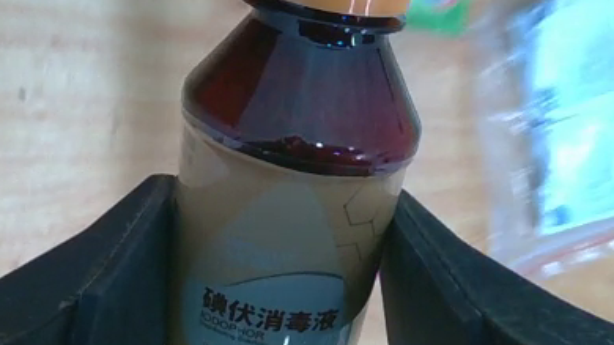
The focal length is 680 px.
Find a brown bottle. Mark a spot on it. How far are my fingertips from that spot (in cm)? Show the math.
Where the fingertips would meet: pixel (276, 196), depth ≈ 14.9 cm
Brown bottle: pixel (301, 103), depth ≈ 10.5 cm
Forward = object depth - fingertip depth = 10.5 - 14.9 = -4.4 cm
Right of the fingertips ≈ 0.4 cm
Down from the fingertips ≈ -2.0 cm
Straight-line distance = √(forward² + right² + down²) = √((-4.4)² + 0.4² + (-2.0)²) = 4.8 cm
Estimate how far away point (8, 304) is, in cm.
7.9
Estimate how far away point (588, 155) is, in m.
0.272
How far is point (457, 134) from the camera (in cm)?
26.9
